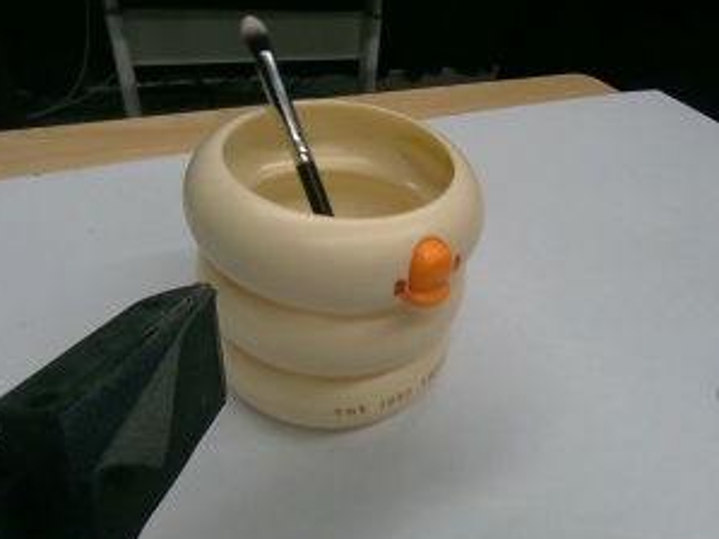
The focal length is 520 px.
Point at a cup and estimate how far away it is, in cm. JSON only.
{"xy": [333, 263], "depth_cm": 14.9}
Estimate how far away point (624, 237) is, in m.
0.350
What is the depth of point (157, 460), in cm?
7.1
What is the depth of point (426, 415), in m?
0.220
